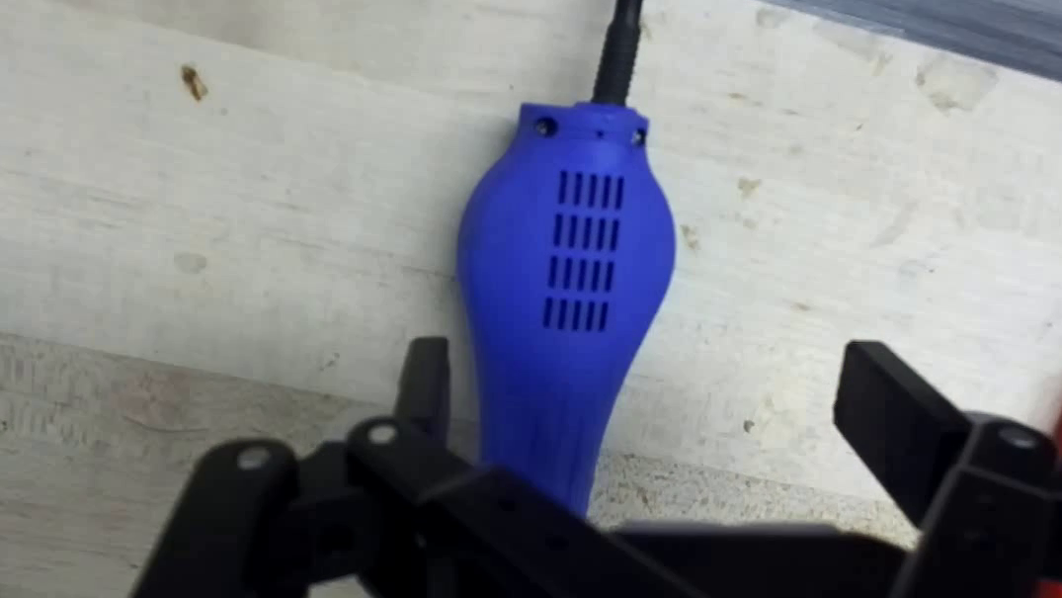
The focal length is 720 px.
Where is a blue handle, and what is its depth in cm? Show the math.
Pixel: (565, 238)
Opposite edges: (457, 257), (647, 327)
Size in pixels = √((647 - 457)² + (327 - 257)²) = 202 px
True size ≈ 5.1 cm
Depth = focal length × true size / size in pixels = 720 × 5.1 / 202 = 18.2 cm
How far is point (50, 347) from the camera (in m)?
0.206
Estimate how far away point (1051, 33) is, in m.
0.202
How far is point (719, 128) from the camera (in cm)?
20.3
